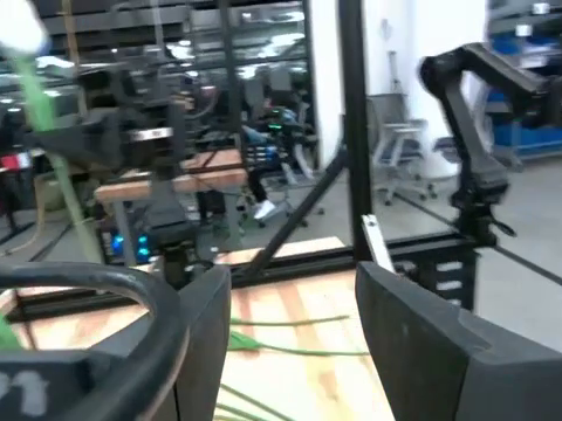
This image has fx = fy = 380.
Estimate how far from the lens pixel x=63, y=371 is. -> 0.033 m
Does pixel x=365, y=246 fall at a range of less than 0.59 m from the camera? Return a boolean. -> False
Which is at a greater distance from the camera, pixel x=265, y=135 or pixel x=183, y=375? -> Pixel x=265, y=135
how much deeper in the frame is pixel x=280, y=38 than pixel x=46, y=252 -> 1.369 m
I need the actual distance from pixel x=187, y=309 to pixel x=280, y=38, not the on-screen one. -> 5.088 m
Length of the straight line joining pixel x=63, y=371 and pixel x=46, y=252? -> 3.921 m
